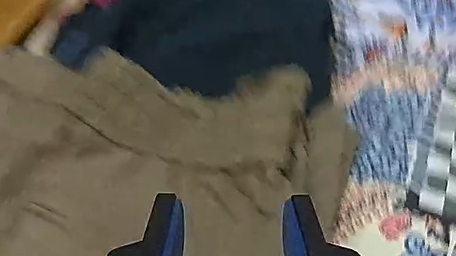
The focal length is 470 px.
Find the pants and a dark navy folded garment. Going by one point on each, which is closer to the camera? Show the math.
Pants: pixel (105, 171), depth ≈ 27.3 cm
Dark navy folded garment: pixel (227, 18), depth ≈ 38.6 cm
Comparison: 27.3 < 38.6
Answer: pants
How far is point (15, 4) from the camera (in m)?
0.652
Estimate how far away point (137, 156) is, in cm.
27.6
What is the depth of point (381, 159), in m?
0.268
